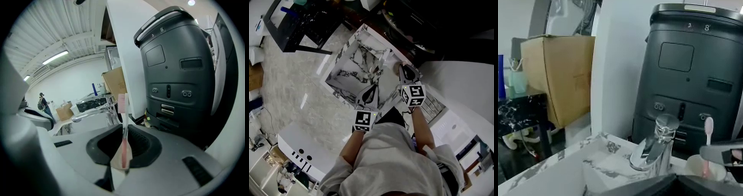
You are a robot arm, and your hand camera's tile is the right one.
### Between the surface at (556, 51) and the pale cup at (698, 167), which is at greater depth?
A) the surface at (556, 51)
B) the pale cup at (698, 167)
A

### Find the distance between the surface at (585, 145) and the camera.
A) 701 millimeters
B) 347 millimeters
B

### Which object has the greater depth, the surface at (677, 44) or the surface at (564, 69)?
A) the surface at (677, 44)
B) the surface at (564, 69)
B

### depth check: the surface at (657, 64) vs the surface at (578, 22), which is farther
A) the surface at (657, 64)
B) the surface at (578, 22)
B

